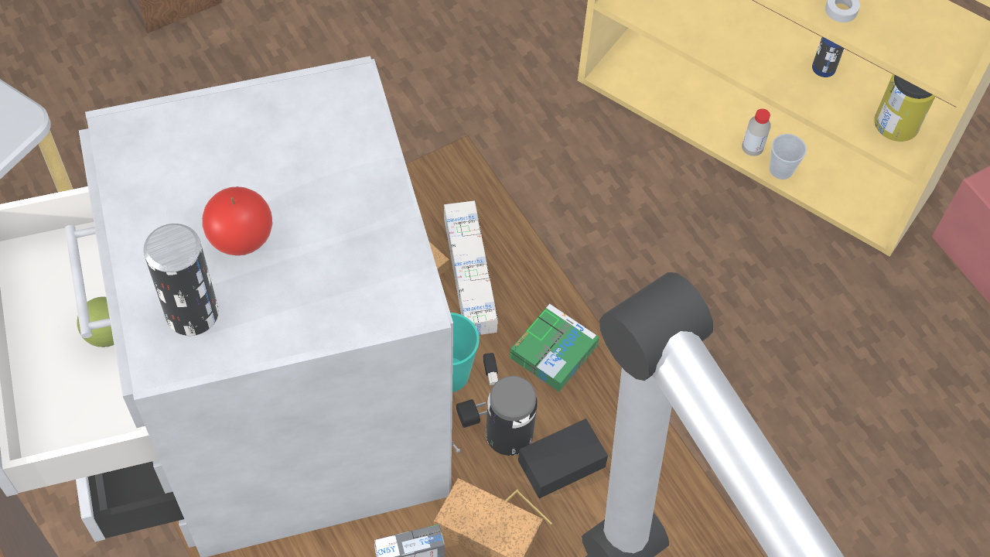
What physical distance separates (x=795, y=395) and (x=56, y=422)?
163.6 centimetres

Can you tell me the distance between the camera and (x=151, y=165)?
1.554m

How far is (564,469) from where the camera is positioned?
6.041 ft

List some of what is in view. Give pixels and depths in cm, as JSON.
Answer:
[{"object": "box", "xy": [554, 347], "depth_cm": 194.2}, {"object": "hex key", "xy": [530, 504], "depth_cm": 185.4}]

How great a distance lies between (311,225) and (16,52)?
1.930 m

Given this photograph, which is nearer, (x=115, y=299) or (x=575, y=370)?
(x=115, y=299)

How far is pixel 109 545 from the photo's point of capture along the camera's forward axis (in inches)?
103.50

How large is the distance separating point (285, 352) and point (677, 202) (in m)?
1.724

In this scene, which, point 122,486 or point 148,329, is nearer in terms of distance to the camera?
point 148,329

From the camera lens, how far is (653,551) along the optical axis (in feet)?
5.377

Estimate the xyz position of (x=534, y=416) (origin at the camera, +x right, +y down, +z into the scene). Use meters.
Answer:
(0.049, 0.173, 1.818)

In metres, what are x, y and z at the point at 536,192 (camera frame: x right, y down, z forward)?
(0.087, -0.182, 3.048)

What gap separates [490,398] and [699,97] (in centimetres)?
154.2

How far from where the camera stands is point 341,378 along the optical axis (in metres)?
1.495

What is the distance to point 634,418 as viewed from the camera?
4.488ft

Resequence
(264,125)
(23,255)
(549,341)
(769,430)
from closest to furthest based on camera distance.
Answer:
(264,125), (23,255), (549,341), (769,430)

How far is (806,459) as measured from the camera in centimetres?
275.8

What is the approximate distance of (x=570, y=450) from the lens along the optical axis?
73.03 inches
